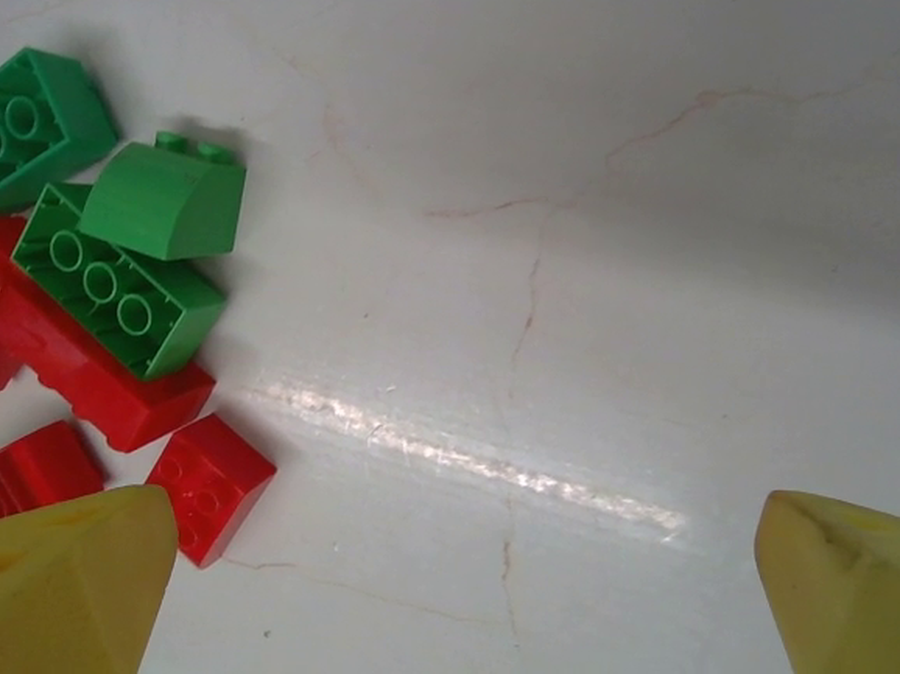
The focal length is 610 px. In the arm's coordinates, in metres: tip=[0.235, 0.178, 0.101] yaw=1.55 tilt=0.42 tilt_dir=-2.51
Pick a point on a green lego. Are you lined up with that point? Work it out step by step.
Green lego: at (165, 200)
Going straight down, the gripper lands at: (545, 376)
Gap right in the picture ~ -0.106 m
Gap up in the picture ~ 0.051 m
Picture right, in the arm's axes = (cos(yaw), sin(yaw)) = (cos(1.55), sin(1.55)) = (0.021, 1.000)
Picture up, in the arm's axes = (-sin(yaw), cos(yaw)) = (-1.000, 0.021)
Move = gap right * picture right + gap up * picture up = -0.106 * (0.021, 1.000) + 0.051 * (-1.000, 0.021) = (-0.053, -0.105) m
Goal = tip + move = (0.235, 0.178) + (-0.053, -0.105) = (0.182, 0.073) m
Distance to move = sqrt((-0.053)**2 + (-0.105)**2) = 0.118 m
Lined up (within 0.02 m)? 0.118 >= 0.02, so no
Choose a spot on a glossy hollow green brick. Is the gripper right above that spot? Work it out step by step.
Glossy hollow green brick: at (151, 308)
Going straight down, the gripper lands at: (545, 376)
Gap right in the picture ~ -0.118 m
Gap up in the picture ~ 0.019 m
Picture right, in the arm's axes = (cos(yaw), sin(yaw)) = (cos(1.55), sin(1.55)) = (0.021, 1.000)
Picture up, in the arm's axes = (-sin(yaw), cos(yaw)) = (-1.000, 0.021)
Move = gap right * picture right + gap up * picture up = -0.118 * (0.021, 1.000) + 0.019 * (-1.000, 0.021) = (-0.021, -0.118) m
Goal = tip + move = (0.235, 0.178) + (-0.021, -0.118) = (0.214, 0.060) m
Distance to move = sqrt((-0.021)**2 + (-0.118)**2) = 0.120 m
Lined up (within 0.02 m)? 0.120 >= 0.02, so no
